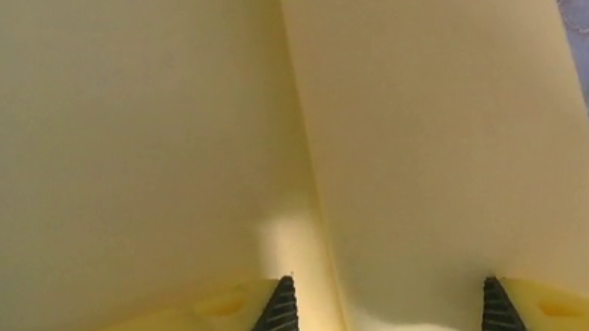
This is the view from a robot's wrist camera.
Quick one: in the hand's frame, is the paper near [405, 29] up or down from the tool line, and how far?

3.8 centimetres up

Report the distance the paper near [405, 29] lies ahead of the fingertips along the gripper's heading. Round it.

1 inch

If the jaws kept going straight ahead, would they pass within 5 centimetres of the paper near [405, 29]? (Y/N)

Y

